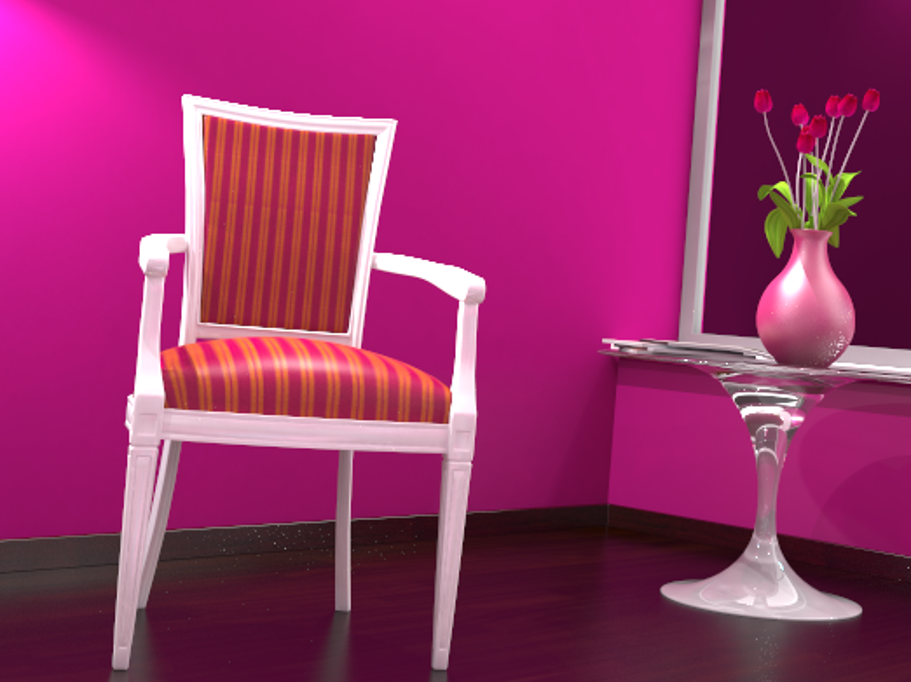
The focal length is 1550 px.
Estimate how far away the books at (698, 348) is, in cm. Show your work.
Edge pixels: (641, 342), (767, 355)
Real size ≈ 26.7 cm
Size in the image = √((767 − 641)² + (355 − 342)²) = 127 px
Distance from the camera = focal length × real size ÷ size in the image = 1550 × 26.7 ÷ 127 = 325.9 cm
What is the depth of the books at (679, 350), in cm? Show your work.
Edge pixels: (609, 348), (744, 350)
Real size ≈ 28.7 cm
Size in the image = √((744 − 609)² + (350 − 348)²) = 135 px
Distance from the camera = focal length × real size ÷ size in the image = 1550 × 28.7 ÷ 135 = 329.5 cm
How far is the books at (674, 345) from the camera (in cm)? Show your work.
Edge pixels: (602, 343), (744, 349)
Real size ≈ 30.4 cm
Size in the image = √((744 − 602)² + (349 − 343)²) = 142 px
Distance from the camera = focal length × real size ÷ size in the image = 1550 × 30.4 ÷ 142 = 331.8 cm
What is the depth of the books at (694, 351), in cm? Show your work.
Edge pixels: (620, 351), (744, 356)
Real size ≈ 26.2 cm
Size in the image = √((744 − 620)² + (356 − 351)²) = 124 px
Distance from the camera = focal length × real size ÷ size in the image = 1550 × 26.2 ÷ 124 = 327.5 cm
